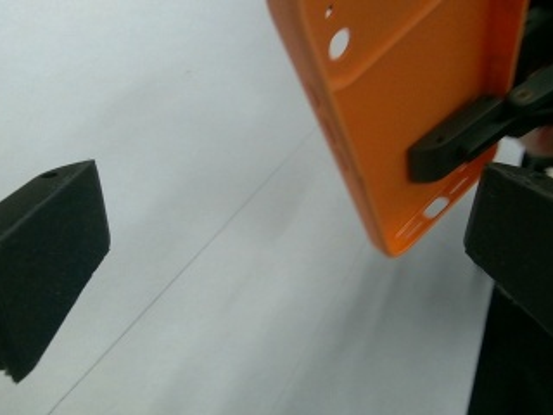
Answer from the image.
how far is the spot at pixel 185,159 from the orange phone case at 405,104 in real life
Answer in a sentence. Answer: The distance is about 19.0 cm.
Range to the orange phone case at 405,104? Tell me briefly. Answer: 13.4 cm, roughly.
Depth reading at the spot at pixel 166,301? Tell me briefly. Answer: 22.3 cm from the camera.
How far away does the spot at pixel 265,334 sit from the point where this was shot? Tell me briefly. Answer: About 23.2 cm.
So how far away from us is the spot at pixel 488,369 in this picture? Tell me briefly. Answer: Looks like 27.8 cm.
